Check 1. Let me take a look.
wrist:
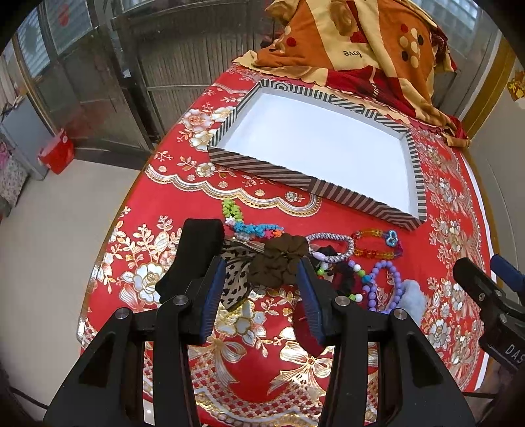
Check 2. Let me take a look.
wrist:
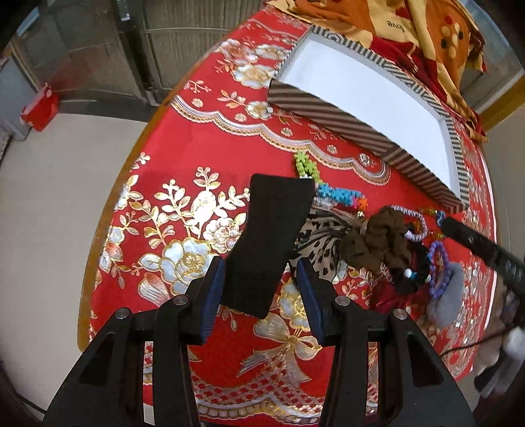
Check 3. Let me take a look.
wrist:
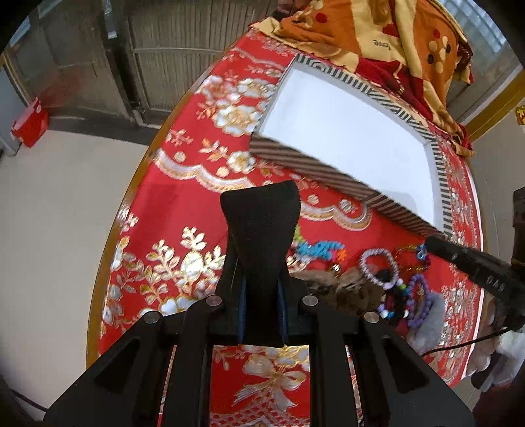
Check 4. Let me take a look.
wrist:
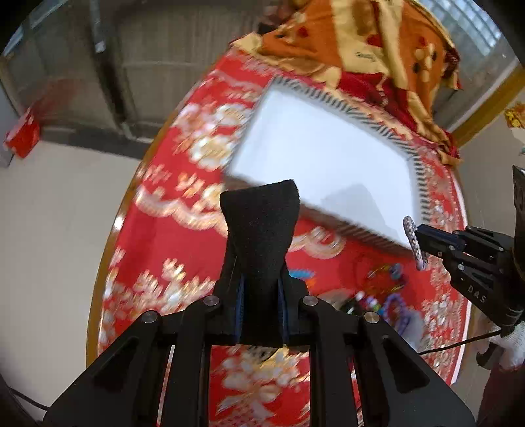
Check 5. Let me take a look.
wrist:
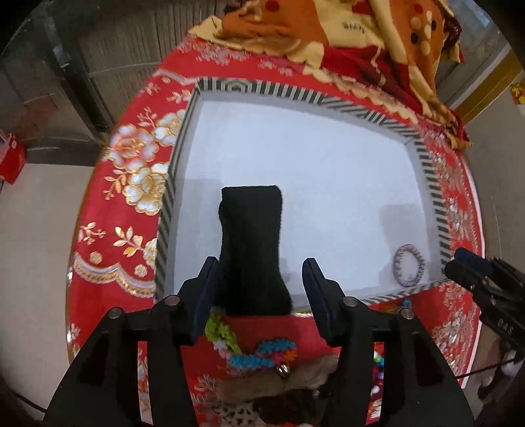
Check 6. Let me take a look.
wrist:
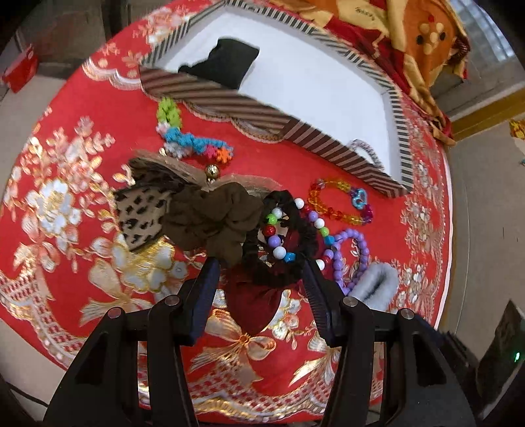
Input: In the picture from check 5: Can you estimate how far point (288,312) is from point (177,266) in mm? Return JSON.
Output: {"result_mm": 98}
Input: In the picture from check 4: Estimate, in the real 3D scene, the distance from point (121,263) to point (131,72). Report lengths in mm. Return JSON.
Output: {"result_mm": 1006}
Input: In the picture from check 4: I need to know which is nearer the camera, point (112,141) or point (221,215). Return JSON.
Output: {"result": "point (221,215)"}
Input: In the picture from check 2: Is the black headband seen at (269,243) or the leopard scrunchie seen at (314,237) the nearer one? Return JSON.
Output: {"result": "black headband"}
